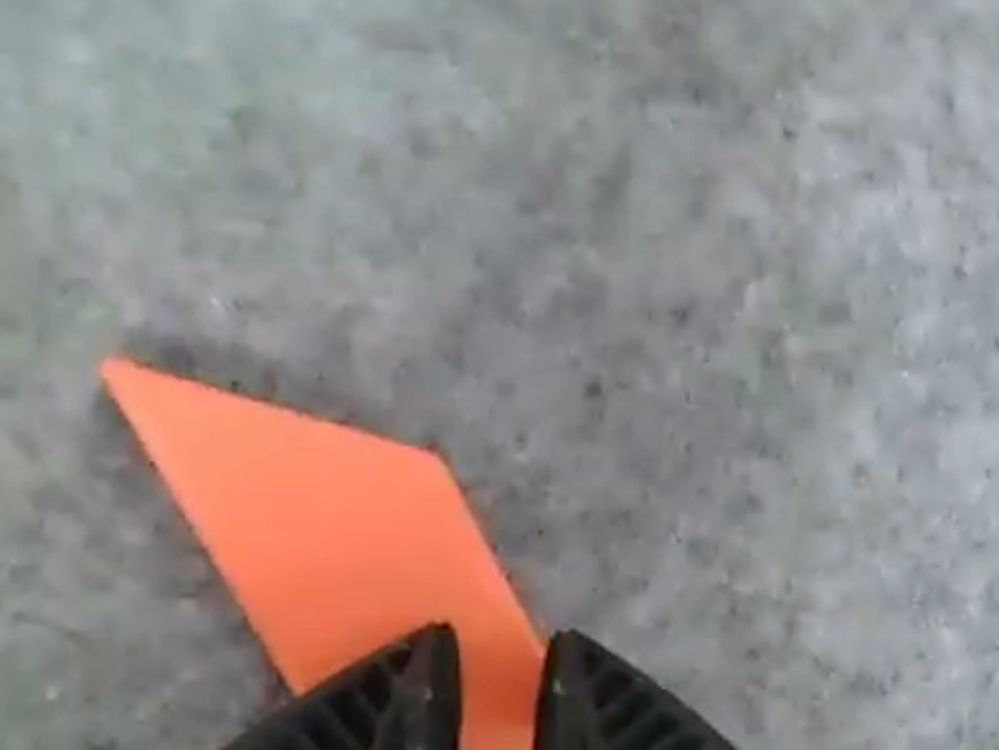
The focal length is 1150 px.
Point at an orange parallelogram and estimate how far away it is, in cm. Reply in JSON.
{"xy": [338, 543], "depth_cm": 13.1}
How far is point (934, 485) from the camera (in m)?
0.164
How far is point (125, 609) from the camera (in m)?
0.124
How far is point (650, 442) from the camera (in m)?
0.147
